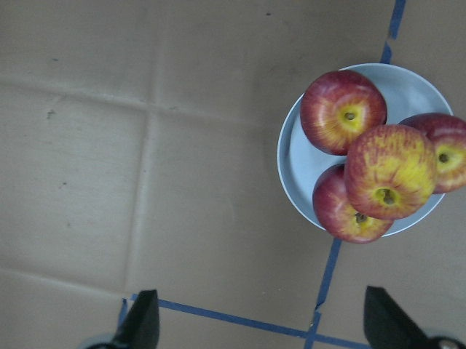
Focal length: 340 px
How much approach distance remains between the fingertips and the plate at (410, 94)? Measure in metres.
Roughly 0.194 meters.
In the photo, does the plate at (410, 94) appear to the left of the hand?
No.
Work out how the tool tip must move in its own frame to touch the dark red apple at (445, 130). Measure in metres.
0.172 meters to the right, 0.084 meters up and 0.140 meters forward.
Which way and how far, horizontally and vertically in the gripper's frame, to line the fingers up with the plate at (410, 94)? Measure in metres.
0.166 meters to the right and 0.122 meters up.
